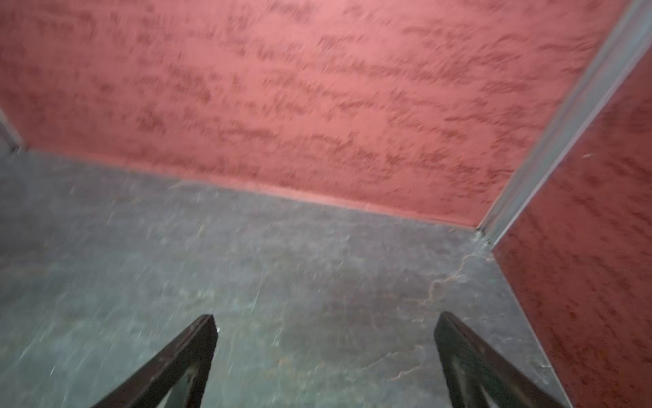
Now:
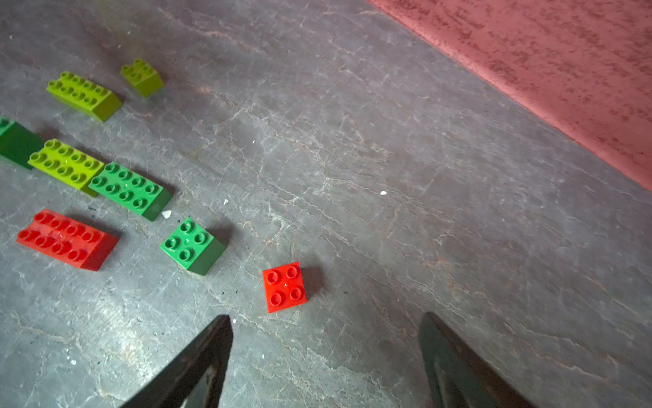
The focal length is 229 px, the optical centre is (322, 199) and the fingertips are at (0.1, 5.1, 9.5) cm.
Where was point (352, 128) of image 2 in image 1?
[175, 289]
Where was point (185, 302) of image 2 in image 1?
out of view
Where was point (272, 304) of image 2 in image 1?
out of view
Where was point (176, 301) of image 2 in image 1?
out of view
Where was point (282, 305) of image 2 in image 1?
out of view
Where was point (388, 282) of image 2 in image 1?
out of view
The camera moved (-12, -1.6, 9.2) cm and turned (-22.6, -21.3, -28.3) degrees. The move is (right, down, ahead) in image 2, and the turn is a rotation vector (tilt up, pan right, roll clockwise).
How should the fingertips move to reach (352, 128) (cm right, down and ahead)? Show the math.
Same point in image 1: (175, 289)
Lens distortion: small
Corrected for the turn = (175, 289) rotated by (22.6, 21.3, 28.3) degrees = (276, 144)
Parallax in x = 276 − 352 = -76 px
Pixels from centre = 276 − 322 = -46 px
Depth = (focal length × move right − pixels from centre × move ahead) / parallax = (229 × (-12) − (-46) × 9.2) / (-76) = (-2748 − (-423.2)) / (-76) = -2324.8 / (-76) = 30.6 cm
Right of the camera ≈ 4.0 cm
Down from the camera ≈ -8.8 cm
From the fingertips = (right, down, depth) − fingertips = (4.0, -8.8, 30.6) − (0.1, 5.1, 9.5) = (3.9, -13.9, 21.1) cm
Between the fingers? no
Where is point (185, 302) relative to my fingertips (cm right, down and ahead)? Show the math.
Same point in image 1: out of view, so can't triangulate
Depth ≈ 21.2 cm
Right of the camera ≈ -12.7 cm
Down from the camera ≈ 8.9 cm
From the fingertips = (right, down, depth) − fingertips = (-12.7, 8.9, 21.2) − (0.1, 5.1, 9.5) = (-12.8, 3.8, 11.7) cm
Between the fingers? no
